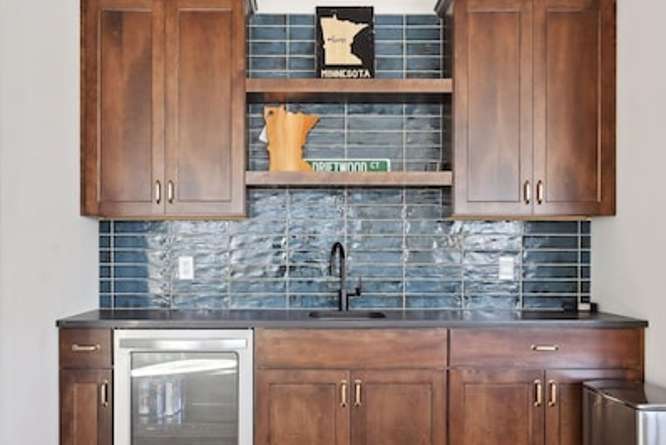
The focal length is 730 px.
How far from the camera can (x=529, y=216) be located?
364 cm

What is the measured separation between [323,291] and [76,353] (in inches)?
51.2

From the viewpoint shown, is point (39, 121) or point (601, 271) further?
point (601, 271)

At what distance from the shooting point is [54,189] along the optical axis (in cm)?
320

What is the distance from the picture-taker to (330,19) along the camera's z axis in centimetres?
376

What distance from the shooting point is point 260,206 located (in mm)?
3898

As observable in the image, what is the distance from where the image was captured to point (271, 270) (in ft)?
12.7

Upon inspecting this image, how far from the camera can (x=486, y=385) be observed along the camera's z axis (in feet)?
10.8

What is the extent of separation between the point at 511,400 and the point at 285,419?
3.36 feet

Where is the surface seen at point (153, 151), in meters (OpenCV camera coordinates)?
(-0.88, -0.35, 3.57)

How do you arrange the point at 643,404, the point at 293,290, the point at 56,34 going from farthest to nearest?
the point at 293,290
the point at 56,34
the point at 643,404

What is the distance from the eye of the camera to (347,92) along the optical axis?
3.68 meters

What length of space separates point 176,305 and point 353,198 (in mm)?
1106

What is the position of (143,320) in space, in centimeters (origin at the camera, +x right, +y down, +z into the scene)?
(-85, 44, 324)

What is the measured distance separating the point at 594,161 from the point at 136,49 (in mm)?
2312

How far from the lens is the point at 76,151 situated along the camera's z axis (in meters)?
3.52

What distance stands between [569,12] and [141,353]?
2.62 meters

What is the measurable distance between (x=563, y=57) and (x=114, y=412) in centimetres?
271

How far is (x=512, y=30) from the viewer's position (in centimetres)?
365

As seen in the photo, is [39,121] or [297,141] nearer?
[39,121]

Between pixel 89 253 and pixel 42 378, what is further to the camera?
pixel 89 253

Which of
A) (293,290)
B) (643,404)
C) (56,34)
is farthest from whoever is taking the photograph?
(293,290)

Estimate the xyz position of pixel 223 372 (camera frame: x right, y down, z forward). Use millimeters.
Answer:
(-494, 675, 3251)
